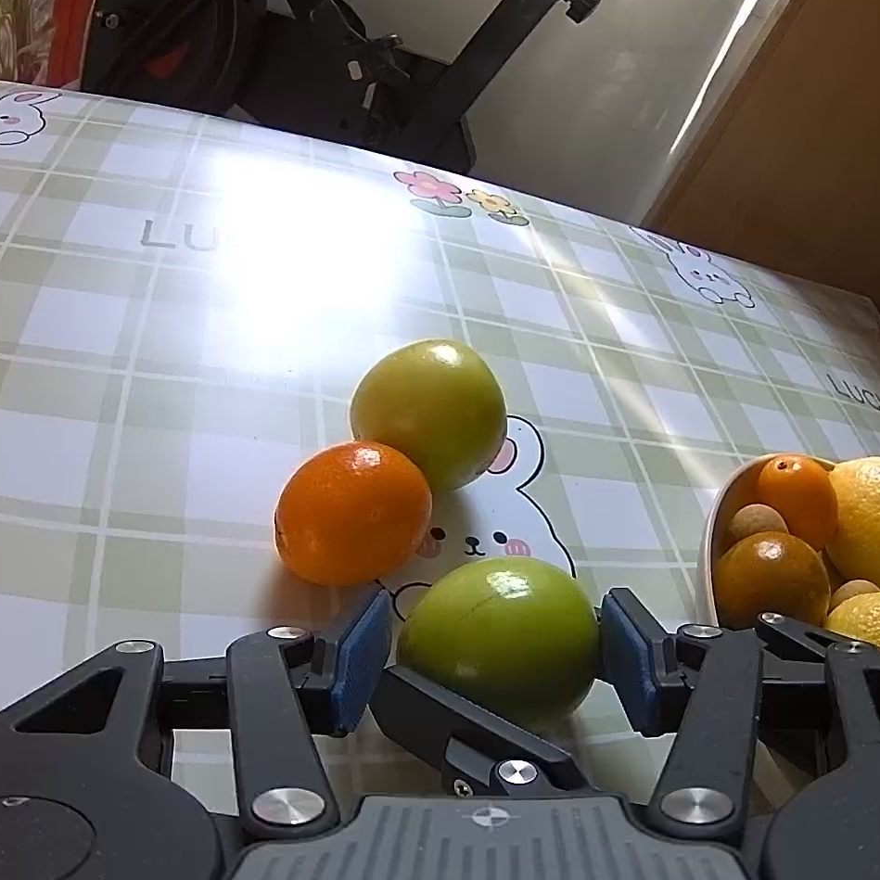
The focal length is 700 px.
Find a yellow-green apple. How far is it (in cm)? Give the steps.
Pixel: (431, 412)
Edge pixels: (373, 365), (498, 451)
Size in the image = √((498 - 373)² + (451 - 365)²) = 152 px
Actual size ≈ 4.4 cm
Depth = focal length × actual size / size in the image = 700 × 4.4 / 152 = 20.3 cm
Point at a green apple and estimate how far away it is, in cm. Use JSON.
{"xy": [496, 637], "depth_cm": 13.4}
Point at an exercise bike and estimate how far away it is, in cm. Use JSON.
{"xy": [320, 43], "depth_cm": 74.4}
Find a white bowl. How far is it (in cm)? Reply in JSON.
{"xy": [711, 545], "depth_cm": 21.6}
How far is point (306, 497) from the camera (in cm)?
16.4
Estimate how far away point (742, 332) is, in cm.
41.0
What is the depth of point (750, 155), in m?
0.576
